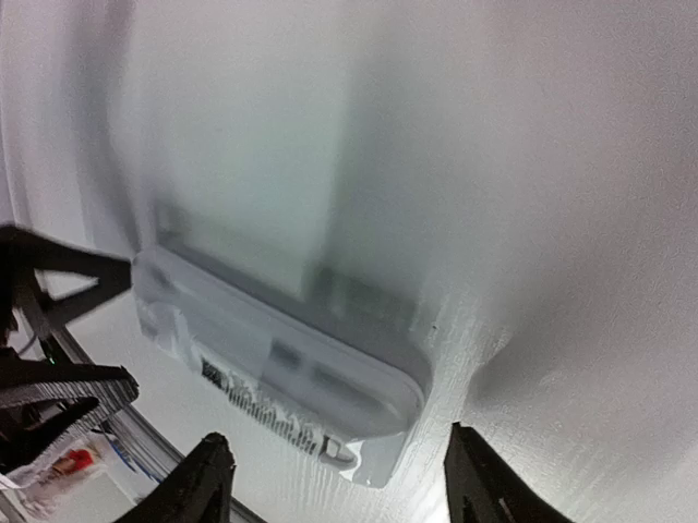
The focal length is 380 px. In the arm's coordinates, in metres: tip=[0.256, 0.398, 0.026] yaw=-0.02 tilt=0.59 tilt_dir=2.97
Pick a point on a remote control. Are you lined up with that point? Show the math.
Remote control: pixel (289, 365)
Where the gripper would land: (350, 440)
Gap right in the picture: about -0.025 m
Gap up in the picture: about 0.012 m
Picture right, in the arm's axes = (cos(yaw), sin(yaw)) = (cos(-0.02), sin(-0.02)) = (1.000, -0.020)
Picture up, in the arm's axes = (-sin(yaw), cos(yaw)) = (0.020, 1.000)
Move = gap right * picture right + gap up * picture up = -0.025 * (1.000, -0.020) + 0.012 * (0.020, 1.000) = (-0.025, 0.013) m
New position = tip + move = (0.256, 0.398) + (-0.025, 0.013) = (0.231, 0.411) m
Distance to move = sqrt((-0.025)^2 + 0.013^2) = 0.028 m
Lined up (within 0.02 m)? 0.028 >= 0.02, so no
